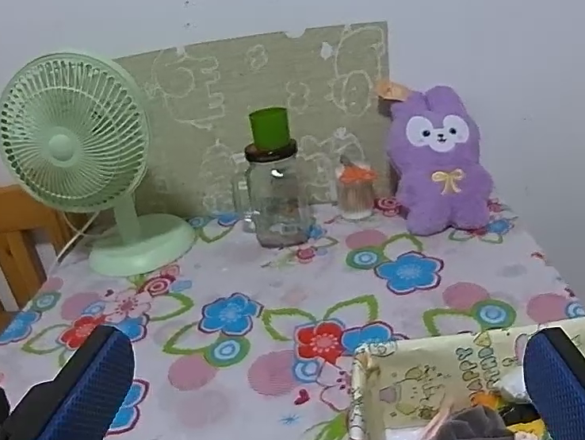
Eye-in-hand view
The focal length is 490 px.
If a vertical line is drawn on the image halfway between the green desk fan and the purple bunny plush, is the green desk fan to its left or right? left
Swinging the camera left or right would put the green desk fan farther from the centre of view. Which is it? right
